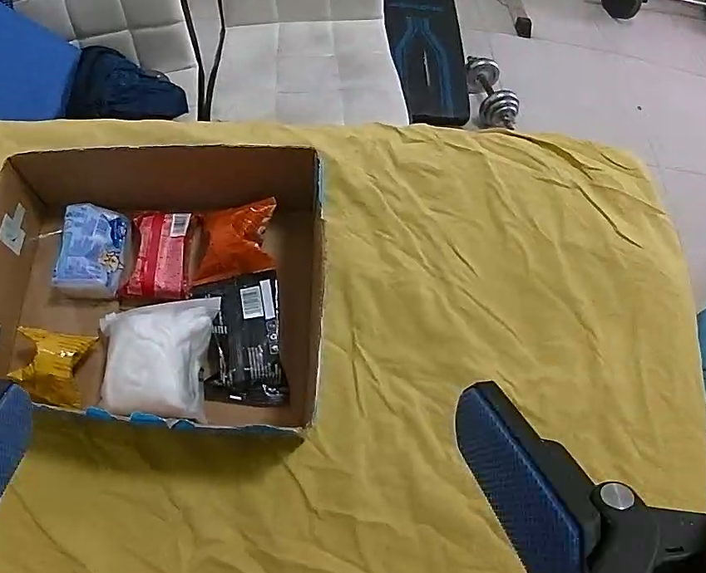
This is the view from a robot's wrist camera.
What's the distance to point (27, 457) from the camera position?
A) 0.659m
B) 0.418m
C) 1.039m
B
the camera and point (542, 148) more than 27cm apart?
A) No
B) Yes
B
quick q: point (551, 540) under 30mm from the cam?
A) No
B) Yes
A
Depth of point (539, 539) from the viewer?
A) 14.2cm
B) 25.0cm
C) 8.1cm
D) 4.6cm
C
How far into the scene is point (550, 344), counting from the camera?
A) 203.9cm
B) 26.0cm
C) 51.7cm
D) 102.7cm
C
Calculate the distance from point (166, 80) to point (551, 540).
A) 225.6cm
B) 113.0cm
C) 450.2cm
B
